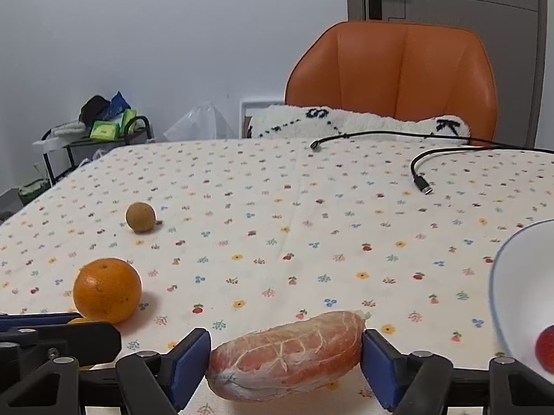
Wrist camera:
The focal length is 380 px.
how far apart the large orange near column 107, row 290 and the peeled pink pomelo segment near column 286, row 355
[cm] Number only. 13
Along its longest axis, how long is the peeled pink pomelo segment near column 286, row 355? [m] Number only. 0.06
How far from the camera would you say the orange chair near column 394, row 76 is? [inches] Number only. 31
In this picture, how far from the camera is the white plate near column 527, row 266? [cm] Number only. 19
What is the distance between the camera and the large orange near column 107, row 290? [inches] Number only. 8
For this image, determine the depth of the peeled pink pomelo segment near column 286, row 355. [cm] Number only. 12
